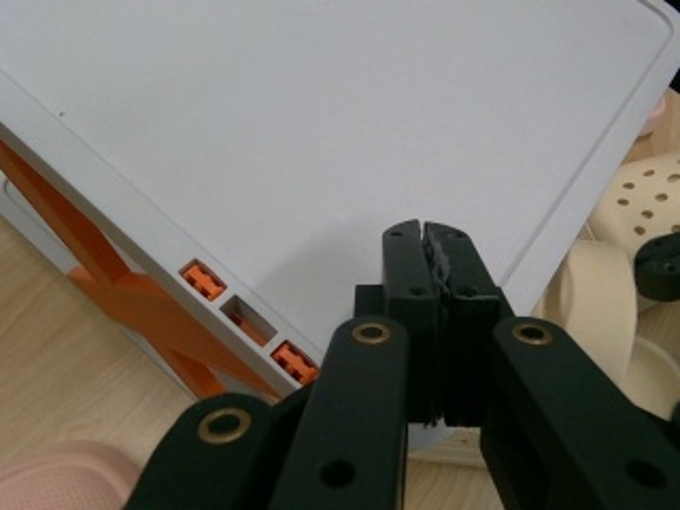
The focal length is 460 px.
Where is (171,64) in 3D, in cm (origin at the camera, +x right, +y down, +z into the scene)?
(-4.7, -5.3, 13.2)

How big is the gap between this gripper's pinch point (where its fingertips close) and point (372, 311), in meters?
0.029

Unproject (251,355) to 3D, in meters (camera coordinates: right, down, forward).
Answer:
(-0.018, 0.021, 0.100)

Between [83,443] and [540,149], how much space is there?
0.755 ft

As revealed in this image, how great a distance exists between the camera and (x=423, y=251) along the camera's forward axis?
9.6cm

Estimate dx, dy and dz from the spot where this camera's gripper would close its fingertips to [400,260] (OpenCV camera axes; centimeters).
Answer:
(-0.7, -0.1, -2.4)

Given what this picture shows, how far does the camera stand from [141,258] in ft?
0.348

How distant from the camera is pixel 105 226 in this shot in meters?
0.109

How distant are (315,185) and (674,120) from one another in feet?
1.658

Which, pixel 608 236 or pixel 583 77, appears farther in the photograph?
pixel 608 236

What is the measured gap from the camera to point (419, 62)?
153mm

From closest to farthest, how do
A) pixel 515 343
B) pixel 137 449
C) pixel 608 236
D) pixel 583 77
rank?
pixel 515 343, pixel 583 77, pixel 137 449, pixel 608 236

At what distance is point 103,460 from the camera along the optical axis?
0.210m

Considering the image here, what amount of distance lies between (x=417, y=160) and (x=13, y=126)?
0.099m

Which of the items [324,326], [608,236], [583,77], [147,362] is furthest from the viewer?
[608,236]

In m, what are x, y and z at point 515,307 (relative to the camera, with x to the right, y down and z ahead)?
(0.043, 0.013, 0.111)

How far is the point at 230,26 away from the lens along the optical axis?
144 millimetres

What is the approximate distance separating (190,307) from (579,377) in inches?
3.15

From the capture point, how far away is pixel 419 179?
0.129 m

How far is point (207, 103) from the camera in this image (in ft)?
0.419

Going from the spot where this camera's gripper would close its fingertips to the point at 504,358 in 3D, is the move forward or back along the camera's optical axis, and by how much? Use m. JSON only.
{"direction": "back", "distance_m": 0.045}

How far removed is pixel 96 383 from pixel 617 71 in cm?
28.2

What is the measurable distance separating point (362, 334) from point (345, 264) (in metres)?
0.041

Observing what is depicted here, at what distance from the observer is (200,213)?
111mm

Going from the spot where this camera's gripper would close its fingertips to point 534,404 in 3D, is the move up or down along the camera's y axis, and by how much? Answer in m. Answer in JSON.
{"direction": "down", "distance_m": 0.017}

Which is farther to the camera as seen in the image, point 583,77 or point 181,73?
point 583,77
